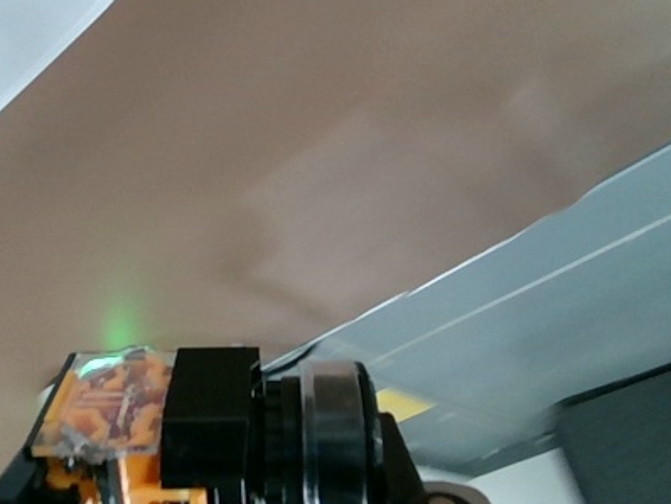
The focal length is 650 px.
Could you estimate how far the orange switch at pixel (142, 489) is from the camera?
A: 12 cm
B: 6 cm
A
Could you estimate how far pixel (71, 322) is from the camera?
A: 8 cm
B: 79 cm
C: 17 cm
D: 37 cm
B
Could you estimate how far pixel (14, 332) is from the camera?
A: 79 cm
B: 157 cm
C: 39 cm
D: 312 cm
A
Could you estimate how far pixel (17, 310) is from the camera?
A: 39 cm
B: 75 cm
B
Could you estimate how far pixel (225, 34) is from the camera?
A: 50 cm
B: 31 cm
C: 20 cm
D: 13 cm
A
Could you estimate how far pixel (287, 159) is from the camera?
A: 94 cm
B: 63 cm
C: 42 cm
B
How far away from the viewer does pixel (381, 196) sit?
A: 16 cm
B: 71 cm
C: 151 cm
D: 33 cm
B
